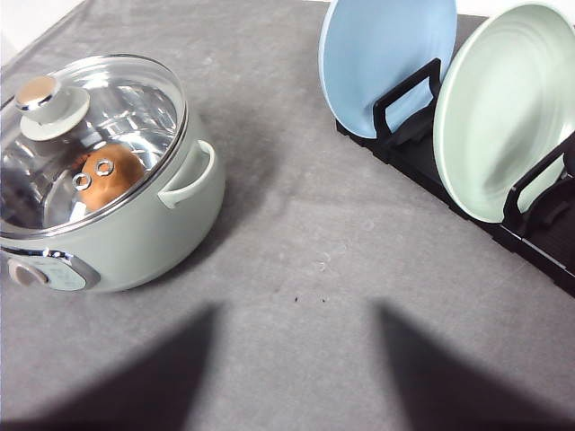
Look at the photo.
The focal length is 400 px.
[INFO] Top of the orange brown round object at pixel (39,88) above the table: 0.197 meters
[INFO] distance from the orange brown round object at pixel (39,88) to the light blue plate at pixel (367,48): 0.338 meters
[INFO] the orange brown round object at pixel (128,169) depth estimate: 0.454 meters
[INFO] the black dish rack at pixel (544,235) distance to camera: 0.412 meters
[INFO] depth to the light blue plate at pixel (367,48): 0.464 meters
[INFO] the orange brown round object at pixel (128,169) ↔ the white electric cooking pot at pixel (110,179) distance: 0.028 meters
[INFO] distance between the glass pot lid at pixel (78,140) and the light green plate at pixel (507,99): 0.494 meters
